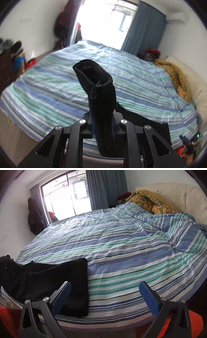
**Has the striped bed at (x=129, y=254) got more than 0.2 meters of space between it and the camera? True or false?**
True.

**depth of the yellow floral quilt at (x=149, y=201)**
About 0.636 meters.

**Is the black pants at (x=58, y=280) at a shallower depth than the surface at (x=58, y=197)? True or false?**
True.

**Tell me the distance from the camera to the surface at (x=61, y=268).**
About 0.219 meters.

